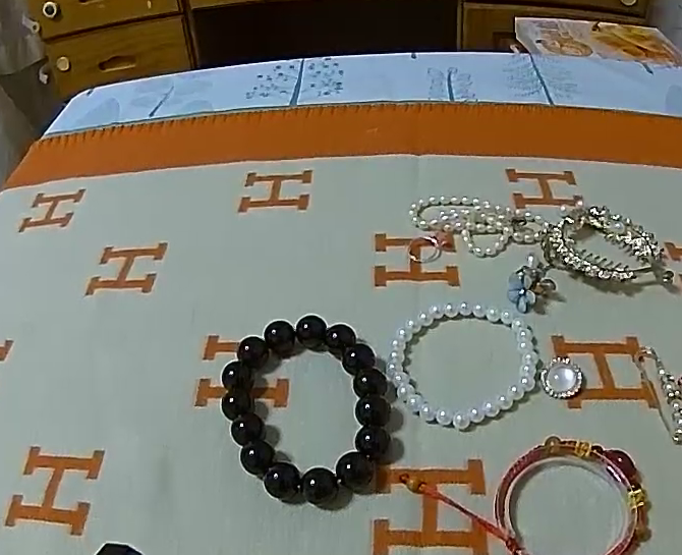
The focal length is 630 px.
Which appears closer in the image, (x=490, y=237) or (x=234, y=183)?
(x=490, y=237)

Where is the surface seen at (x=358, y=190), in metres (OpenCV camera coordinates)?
(0.011, -0.055, 0.399)

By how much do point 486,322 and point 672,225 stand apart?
152 millimetres

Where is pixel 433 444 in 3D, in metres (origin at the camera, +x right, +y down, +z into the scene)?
(0.039, 0.071, 0.259)

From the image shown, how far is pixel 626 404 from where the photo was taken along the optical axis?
26.1 centimetres

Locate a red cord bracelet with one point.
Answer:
(572, 521)

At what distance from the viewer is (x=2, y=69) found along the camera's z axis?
115.6 cm

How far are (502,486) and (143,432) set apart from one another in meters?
0.165

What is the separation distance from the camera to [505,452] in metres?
0.251

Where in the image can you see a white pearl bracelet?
(463, 367)

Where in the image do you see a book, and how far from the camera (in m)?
[601,43], 0.820 m

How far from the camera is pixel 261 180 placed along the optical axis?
420 mm

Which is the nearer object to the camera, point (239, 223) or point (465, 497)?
point (465, 497)

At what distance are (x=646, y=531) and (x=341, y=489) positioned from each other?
12.8 cm

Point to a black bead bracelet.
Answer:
(307, 409)

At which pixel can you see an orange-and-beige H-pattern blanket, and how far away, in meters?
(76,397), 0.299 meters

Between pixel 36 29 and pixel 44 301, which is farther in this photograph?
pixel 36 29

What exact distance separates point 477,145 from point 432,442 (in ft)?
0.802

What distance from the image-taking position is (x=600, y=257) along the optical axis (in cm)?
33.3

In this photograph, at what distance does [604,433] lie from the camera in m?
0.252

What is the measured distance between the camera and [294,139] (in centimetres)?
45.7

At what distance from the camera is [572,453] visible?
24.5cm
